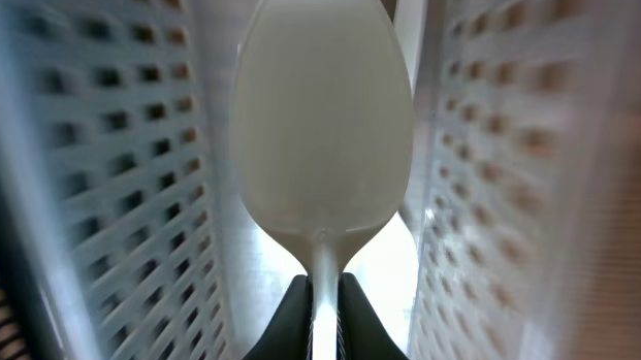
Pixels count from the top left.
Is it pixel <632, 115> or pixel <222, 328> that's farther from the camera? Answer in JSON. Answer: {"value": "pixel <222, 328>"}
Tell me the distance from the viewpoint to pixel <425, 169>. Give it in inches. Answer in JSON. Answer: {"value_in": 6.1}
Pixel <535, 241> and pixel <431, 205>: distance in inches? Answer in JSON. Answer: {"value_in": 2.2}
